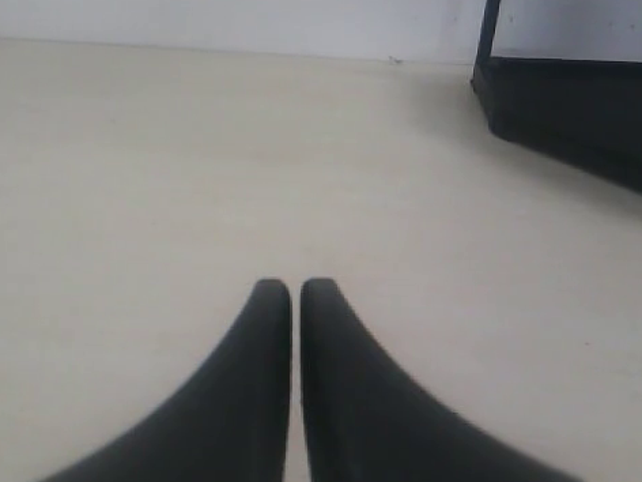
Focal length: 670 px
What distance is point (344, 211) from the camera at? (in mm) 466
What's the depth of point (350, 226) in this frame? (in mm) 452
What's the spatial distance between point (350, 226) and point (559, 105)? (in mm) 232
Need depth of point (559, 105) from the camera. (in mm) 558
What's the depth to point (635, 356)? (in mm) 371
How far away from the viewer does point (539, 149) sit? (in mm) 533
Any idea how far point (539, 149) is from point (344, 211)? (in mm) 178
Verify: point (396, 116) has smaller depth from the camera than point (93, 51). Answer yes or no. yes
